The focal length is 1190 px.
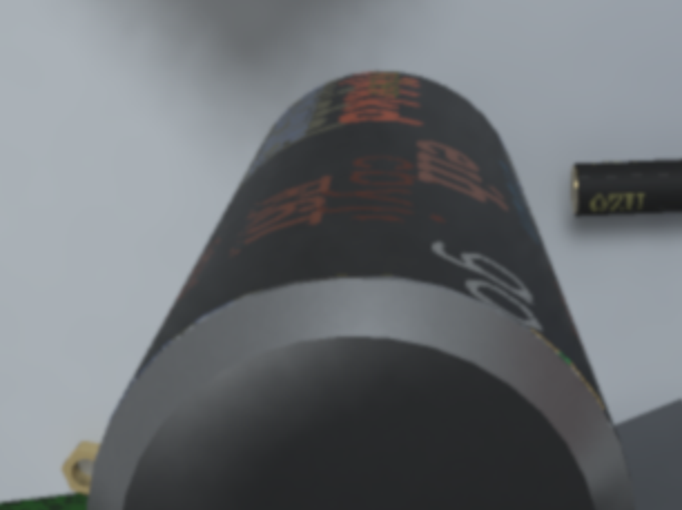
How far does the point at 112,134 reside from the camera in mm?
239

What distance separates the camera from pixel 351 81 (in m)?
0.219

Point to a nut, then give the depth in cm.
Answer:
(72, 466), 25.5 cm

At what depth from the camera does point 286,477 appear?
11.0 cm

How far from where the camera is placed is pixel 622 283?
0.243 meters

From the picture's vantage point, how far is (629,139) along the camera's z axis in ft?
0.766

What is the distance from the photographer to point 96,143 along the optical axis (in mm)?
239

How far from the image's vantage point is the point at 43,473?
0.860 feet

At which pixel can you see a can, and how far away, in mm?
[366,448], 109 mm

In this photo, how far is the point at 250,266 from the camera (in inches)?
4.71
